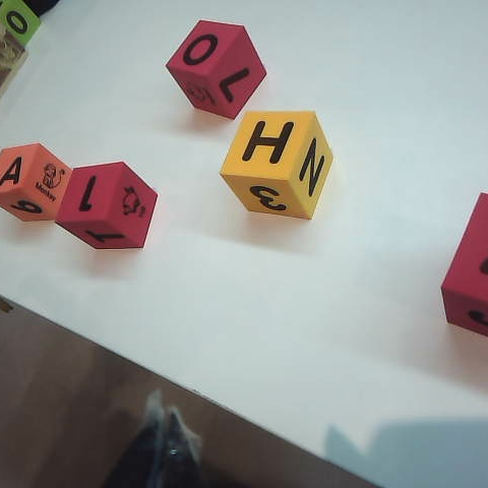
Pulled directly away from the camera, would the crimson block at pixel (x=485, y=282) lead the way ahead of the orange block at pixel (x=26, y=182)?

no

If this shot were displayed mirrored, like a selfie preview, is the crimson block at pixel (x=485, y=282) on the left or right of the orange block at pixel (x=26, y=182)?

left

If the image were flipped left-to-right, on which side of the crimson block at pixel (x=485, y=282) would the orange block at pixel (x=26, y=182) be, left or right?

right

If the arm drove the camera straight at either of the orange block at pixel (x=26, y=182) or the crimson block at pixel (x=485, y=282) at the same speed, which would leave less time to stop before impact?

the crimson block

